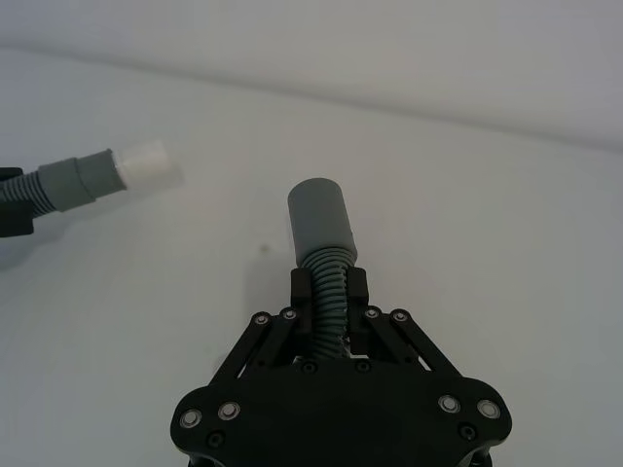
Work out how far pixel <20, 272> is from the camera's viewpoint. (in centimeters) 24.4 cm
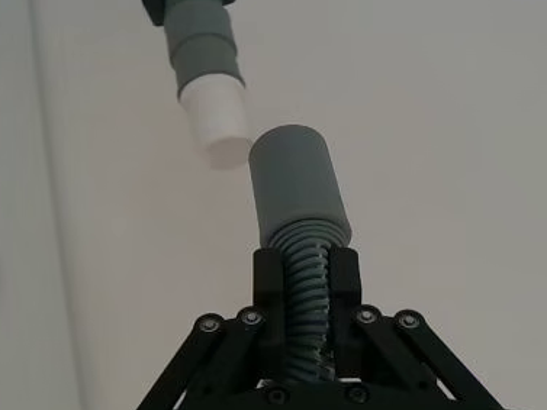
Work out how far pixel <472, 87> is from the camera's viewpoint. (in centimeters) 49.1 cm
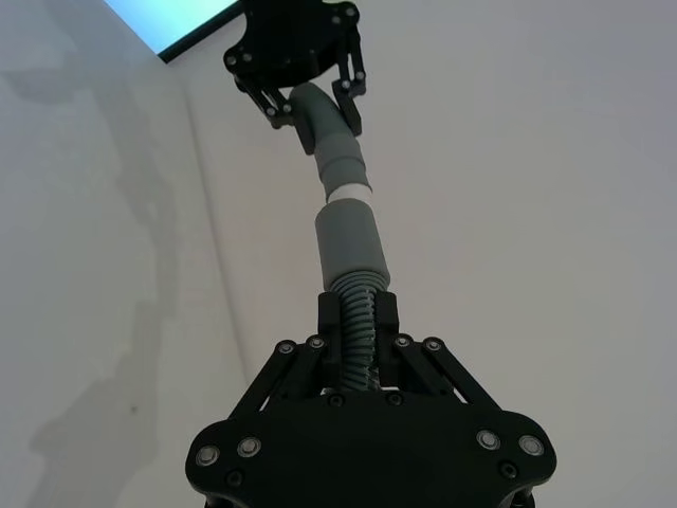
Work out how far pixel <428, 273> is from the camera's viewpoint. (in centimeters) 51.6 cm
